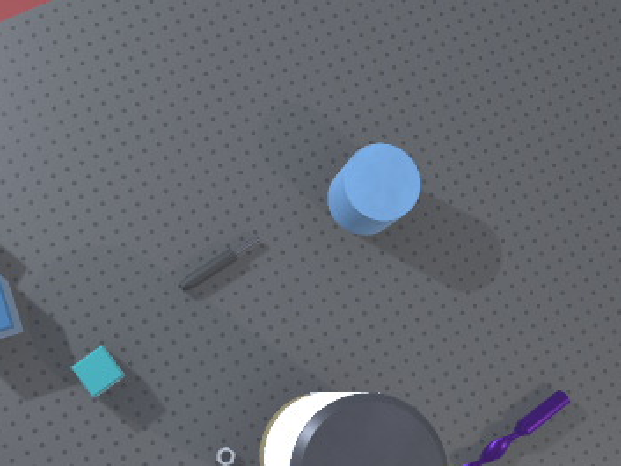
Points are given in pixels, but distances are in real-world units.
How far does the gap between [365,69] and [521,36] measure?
4.32 inches

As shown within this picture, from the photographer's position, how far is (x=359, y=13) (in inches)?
19.75

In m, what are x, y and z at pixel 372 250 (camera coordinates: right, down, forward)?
(0.038, 0.011, 0.470)

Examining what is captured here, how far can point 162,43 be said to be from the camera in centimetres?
47.1

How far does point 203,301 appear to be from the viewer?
0.442 metres

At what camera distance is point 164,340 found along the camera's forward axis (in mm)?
433

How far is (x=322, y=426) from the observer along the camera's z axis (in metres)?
0.332

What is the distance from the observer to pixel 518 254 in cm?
48.9

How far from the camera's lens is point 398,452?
336 mm

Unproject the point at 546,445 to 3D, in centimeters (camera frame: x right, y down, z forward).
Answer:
(14.5, 13.2, 46.7)

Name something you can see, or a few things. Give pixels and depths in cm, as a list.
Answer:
- cylinder (373, 189): 43.5 cm
- block (97, 371): 40.1 cm
- plug (215, 266): 44.0 cm

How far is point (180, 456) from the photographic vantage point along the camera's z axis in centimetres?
42.1
